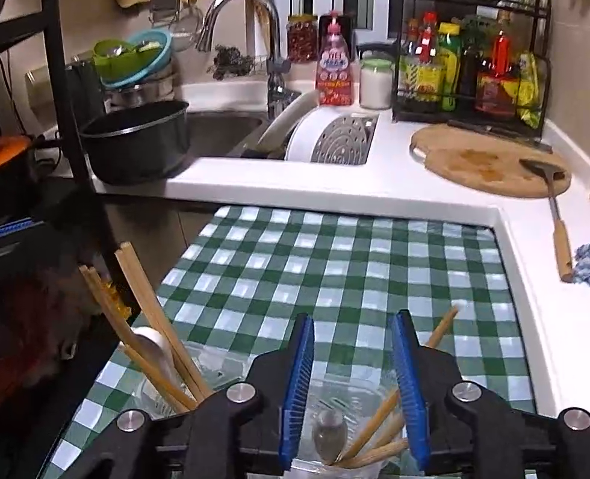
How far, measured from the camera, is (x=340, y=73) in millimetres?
934

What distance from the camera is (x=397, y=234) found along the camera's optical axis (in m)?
0.56

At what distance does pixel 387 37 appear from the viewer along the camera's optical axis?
3.240 ft

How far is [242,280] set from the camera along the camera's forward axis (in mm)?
501

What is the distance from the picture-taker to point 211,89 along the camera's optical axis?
3.713ft

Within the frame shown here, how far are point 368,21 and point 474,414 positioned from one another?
1173 mm

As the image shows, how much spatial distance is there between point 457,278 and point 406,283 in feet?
0.24

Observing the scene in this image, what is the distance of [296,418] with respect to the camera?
7.9 cm

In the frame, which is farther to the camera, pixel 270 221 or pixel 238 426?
pixel 270 221

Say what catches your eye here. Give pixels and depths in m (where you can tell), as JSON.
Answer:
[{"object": "metal utensil", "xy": [329, 433]}, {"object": "round wooden cutting board", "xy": [490, 162], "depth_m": 0.615}, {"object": "wooden-handled spatula", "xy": [554, 207], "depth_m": 0.487}, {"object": "tablecloth", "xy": [352, 262], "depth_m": 0.515}]

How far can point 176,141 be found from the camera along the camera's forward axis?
0.64 metres

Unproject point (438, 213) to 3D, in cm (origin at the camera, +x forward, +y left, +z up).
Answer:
(55.6, -22.7, 4.2)

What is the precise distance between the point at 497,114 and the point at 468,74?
0.459 feet

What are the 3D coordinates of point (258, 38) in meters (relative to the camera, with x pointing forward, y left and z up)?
(1.062, 0.136, 0.641)

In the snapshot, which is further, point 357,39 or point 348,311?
point 357,39

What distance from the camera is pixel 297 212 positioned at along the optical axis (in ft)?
2.06

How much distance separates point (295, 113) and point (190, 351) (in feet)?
1.87

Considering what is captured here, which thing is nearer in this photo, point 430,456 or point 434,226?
point 430,456
